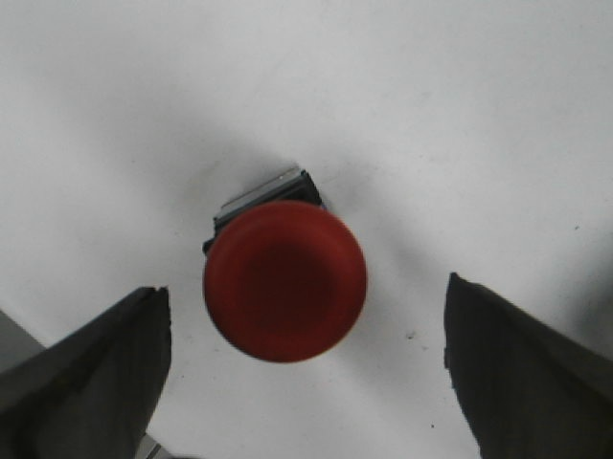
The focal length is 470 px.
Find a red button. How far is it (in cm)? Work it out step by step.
Position in the image: (283, 284)
Opposite edges: (211, 318), (357, 245)
Size in the image = sqrt((357 - 211)^2 + (318 - 245)^2) = 163 px
Real size: about 3.8 cm
Depth = focal length * real size / size in the image = 470 * 3.8 / 163 = 11.0 cm
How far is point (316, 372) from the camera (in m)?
0.195
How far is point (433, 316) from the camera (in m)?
0.196
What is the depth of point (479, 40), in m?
0.178
